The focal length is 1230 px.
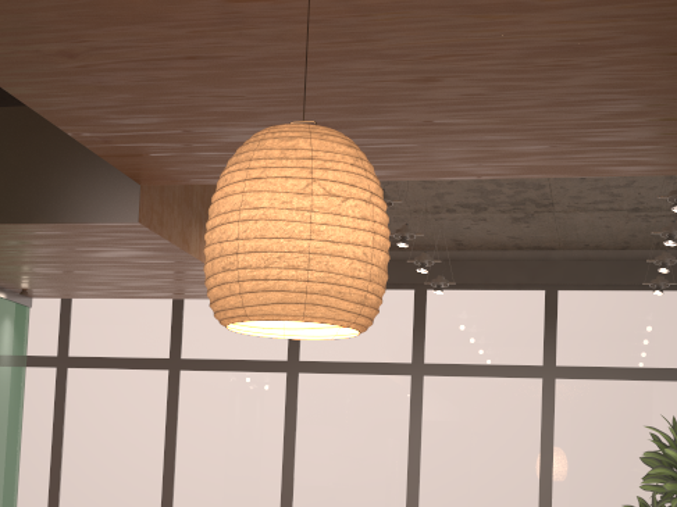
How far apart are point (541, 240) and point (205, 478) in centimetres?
329

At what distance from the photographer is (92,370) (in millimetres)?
10306

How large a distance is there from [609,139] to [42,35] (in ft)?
7.04

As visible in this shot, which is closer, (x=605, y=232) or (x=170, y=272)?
(x=170, y=272)

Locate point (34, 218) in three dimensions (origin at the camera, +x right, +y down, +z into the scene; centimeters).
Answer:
(-144, -16, 580)

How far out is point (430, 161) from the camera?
5.15 m

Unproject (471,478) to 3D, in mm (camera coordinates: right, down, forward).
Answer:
(1038, 1748, 9464)

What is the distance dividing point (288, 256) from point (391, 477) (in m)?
7.29

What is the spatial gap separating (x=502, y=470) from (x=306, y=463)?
156 cm

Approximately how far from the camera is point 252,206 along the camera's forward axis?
2.58m

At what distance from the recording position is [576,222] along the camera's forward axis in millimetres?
8772

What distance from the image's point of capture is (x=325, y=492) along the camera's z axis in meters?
9.68

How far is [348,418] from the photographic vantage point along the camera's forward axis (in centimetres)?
976

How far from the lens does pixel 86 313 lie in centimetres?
1042

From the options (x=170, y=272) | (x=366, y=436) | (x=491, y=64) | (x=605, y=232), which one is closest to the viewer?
(x=491, y=64)

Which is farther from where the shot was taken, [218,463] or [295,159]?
[218,463]

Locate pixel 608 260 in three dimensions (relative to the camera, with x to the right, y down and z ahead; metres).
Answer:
(2.07, 0.06, 9.60)

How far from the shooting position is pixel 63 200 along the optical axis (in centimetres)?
579

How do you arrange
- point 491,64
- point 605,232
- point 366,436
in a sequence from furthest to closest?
point 366,436 → point 605,232 → point 491,64

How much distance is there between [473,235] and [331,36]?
18.3ft

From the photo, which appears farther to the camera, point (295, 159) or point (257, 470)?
point (257, 470)

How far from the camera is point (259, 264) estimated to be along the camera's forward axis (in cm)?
255

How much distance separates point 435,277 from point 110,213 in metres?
4.49
